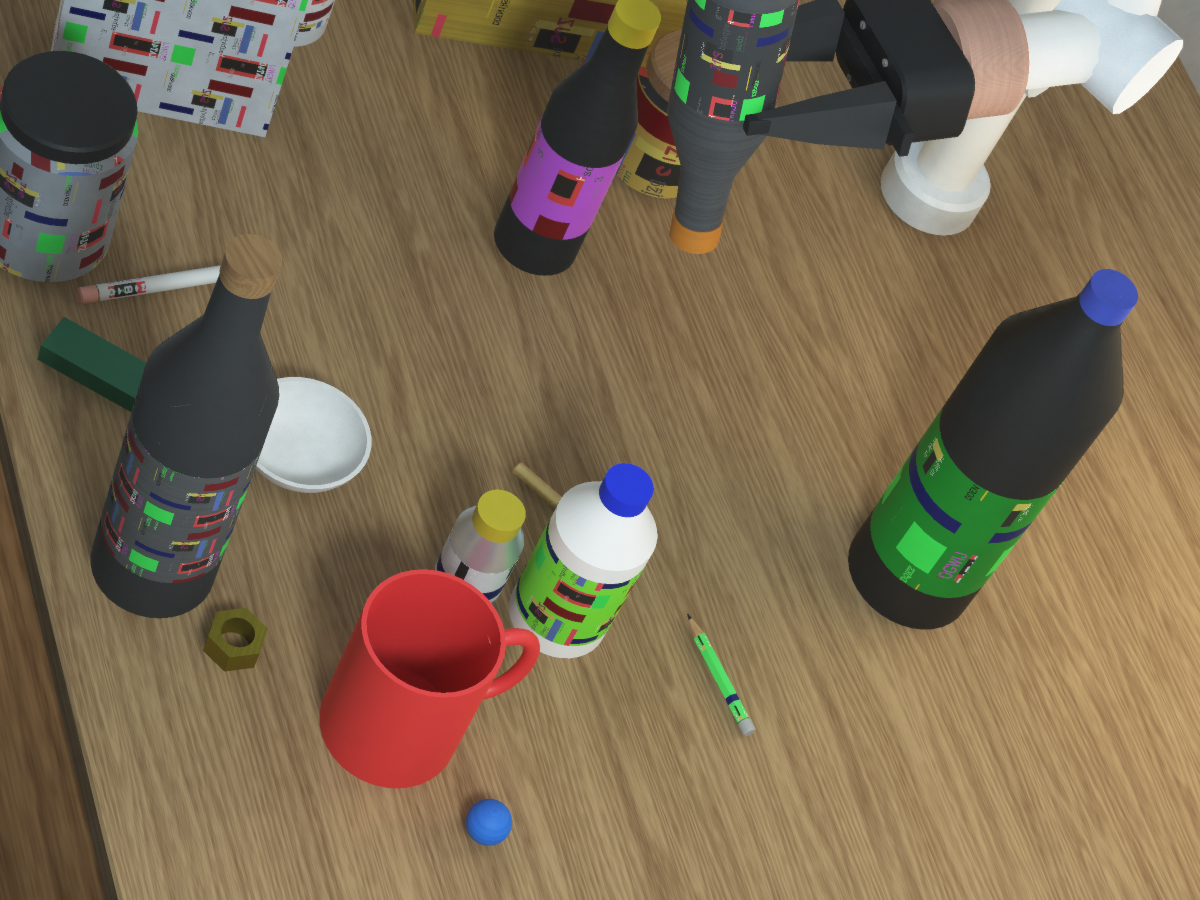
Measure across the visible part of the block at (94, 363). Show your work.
Real size ≈ 3.2 cm
Endpoints: (83, 384), (107, 341)
Size in pixels = √((107 - 83)² + (384 - 341)²) = 49 px
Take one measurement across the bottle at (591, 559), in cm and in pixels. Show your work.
Real size ≈ 6.3 cm
Endpoints: (542, 533), (634, 583)
Size in pixels = √((634 - 542)² + (583 - 533)²) = 105 px
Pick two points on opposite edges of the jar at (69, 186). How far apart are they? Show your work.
Real size ≈ 14.8 cm
Endpoints: (69, 51), (69, 279)
Size in pixels = 279 - 51 = 228 px
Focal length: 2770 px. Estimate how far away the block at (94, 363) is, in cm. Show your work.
Distance = focal length × real size / size in pixels = 2770 × 3.2 / 49 = 180.9 cm
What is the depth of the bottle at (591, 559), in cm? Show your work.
Distance = focal length × real size / size in pixels = 2770 × 6.3 / 105 = 166.2 cm
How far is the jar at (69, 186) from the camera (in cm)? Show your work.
Distance = focal length × real size / size in pixels = 2770 × 14.8 / 228 = 179.8 cm
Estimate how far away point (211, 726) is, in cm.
162.4
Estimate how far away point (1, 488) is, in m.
2.689
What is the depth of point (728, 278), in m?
1.957
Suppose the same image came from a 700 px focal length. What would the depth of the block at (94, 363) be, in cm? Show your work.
Distance = focal length × real size / size in pixels = 700 × 3.2 / 49 = 45.7 cm
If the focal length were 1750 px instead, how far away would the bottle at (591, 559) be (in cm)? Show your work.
Distance = focal length × real size / size in pixels = 1750 × 6.3 / 105 = 105.0 cm
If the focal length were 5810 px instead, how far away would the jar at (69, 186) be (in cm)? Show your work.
Distance = focal length × real size / size in pixels = 5810 × 14.8 / 228 = 377.1 cm
